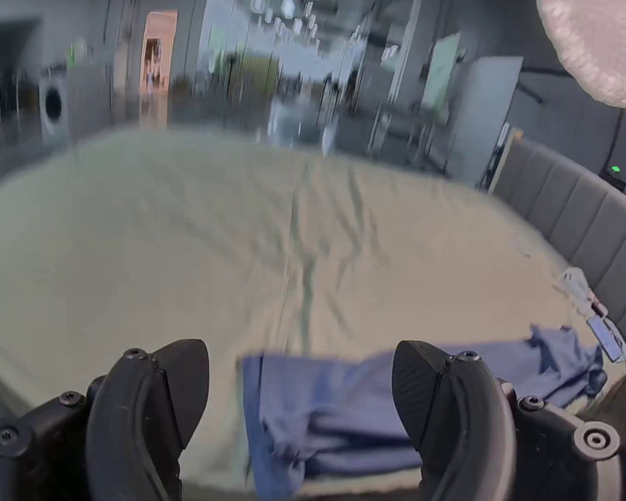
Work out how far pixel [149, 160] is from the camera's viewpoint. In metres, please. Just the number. 0.67
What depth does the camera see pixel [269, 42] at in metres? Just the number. 5.46
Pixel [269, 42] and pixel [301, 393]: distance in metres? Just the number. 7.81
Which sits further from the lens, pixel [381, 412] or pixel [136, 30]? pixel [136, 30]
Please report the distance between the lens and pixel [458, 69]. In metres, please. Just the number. 3.10
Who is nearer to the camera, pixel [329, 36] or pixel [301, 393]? pixel [301, 393]
